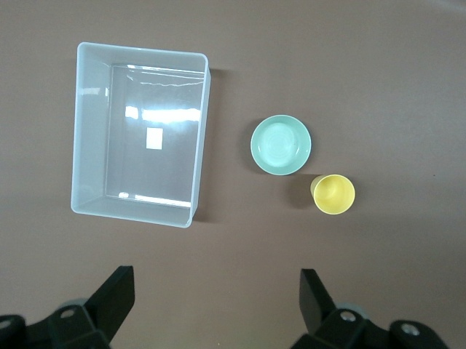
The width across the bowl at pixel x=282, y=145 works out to 5 inches.
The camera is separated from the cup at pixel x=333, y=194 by 23 inches.
